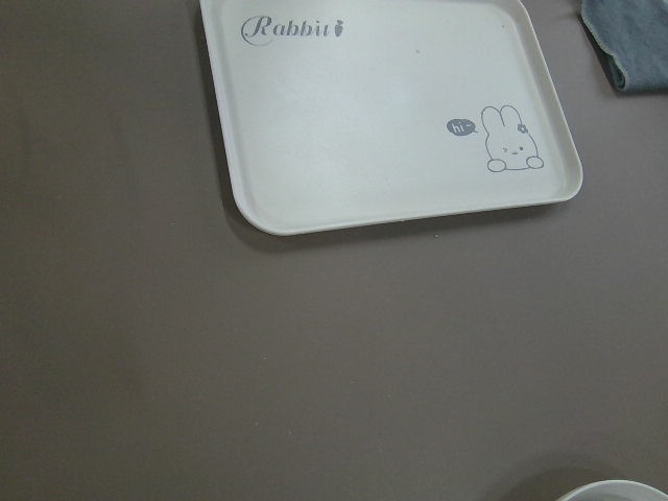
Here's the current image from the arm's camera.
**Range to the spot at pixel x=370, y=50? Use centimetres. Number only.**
41.1

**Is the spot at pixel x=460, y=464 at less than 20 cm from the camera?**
no

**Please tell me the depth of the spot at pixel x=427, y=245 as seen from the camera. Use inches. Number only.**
14.8

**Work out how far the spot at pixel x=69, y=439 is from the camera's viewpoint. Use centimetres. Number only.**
27.1

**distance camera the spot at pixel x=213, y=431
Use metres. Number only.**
0.295

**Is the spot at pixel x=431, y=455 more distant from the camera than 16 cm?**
yes

